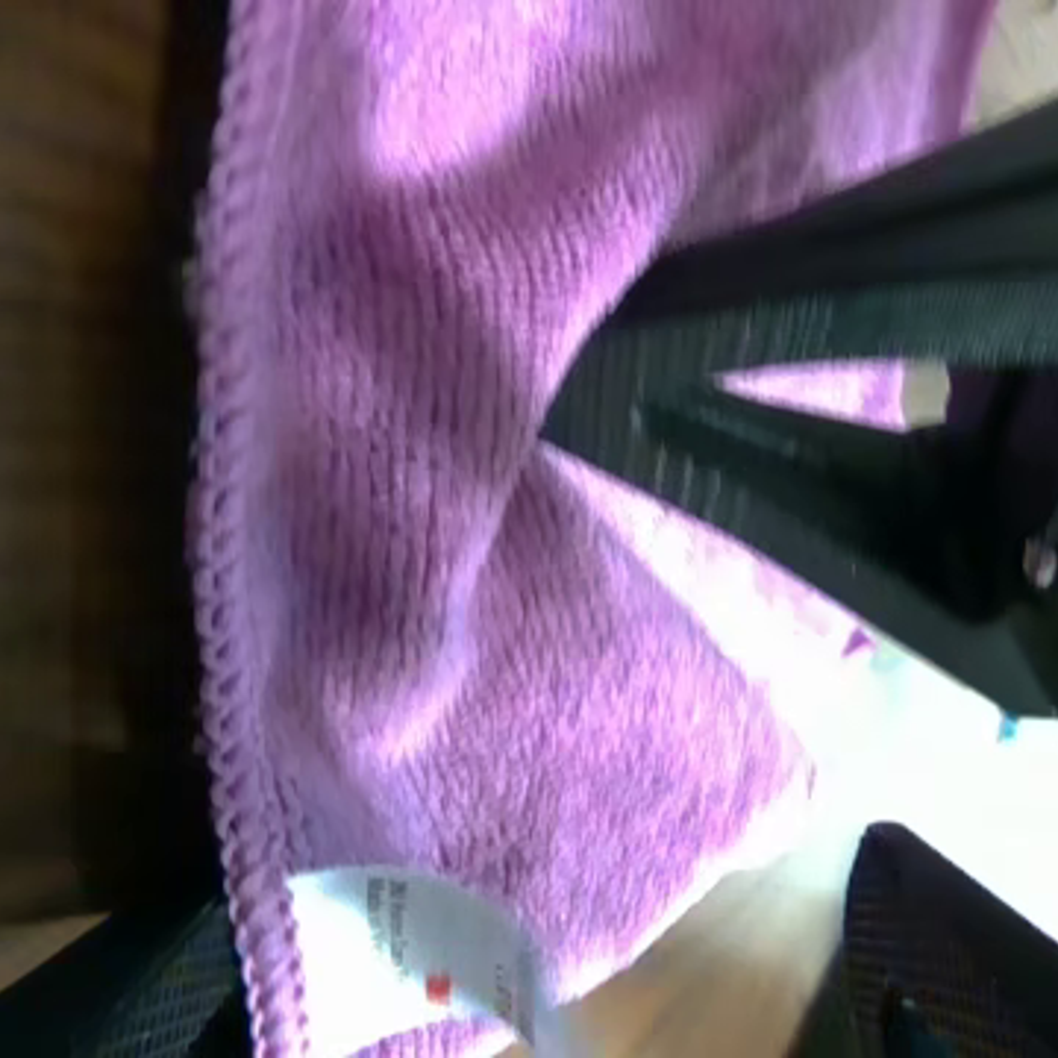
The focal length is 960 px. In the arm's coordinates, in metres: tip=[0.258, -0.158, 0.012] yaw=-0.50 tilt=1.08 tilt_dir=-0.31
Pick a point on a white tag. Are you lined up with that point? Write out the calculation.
White tag: at (418, 953)
Spot straight below the gripper: (384, 807)
Error right in the image ≈ -0.002 m
Error up in the image ≈ -0.015 m
Image right, in the arm's axes = (cos(yaw), sin(yaw)) = (cos(-0.50), sin(-0.50)) = (0.878, -0.479)
Image up, in the arm's axes = (-sin(yaw), cos(yaw)) = (0.479, 0.878)
Move = error right × image right + error up × image up = -0.002 × (0.878, -0.479) + (-0.015) × (0.479, 0.878) = (-0.009, -0.012) m
Goal = tip + move = (0.258, -0.158) + (-0.009, -0.012) = (0.249, -0.170) m
Length of the move = √((-0.009)² + (-0.012)²) = 0.015 m
Lined up (within 0.02 m)? 0.015 < 0.02, so yes
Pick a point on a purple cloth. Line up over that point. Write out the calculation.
Purple cloth: at (489, 692)
Spot straight below the gripper: (384, 807)
Error right in the image ≈ 0.020 m
Error up in the image ≈ 0.007 m
Image right, in the arm's axes = (cos(yaw), sin(yaw)) = (cos(-0.50), sin(-0.50)) = (0.878, -0.479)
Image up, in the arm's axes = (-sin(yaw), cos(yaw)) = (0.479, 0.878)
Move = error right × image right + error up × image up = 0.020 × (0.878, -0.479) + 0.007 × (0.479, 0.878) = (0.021, -0.003) m
Goal = tip + move = (0.258, -0.158) + (0.021, -0.003) = (0.279, -0.161) m
Length of the move = √(0.021² + (-0.003)²) = 0.021 m
Lined up before moving (within 0.02 m)? 0.021 ≥ 0.02, so no
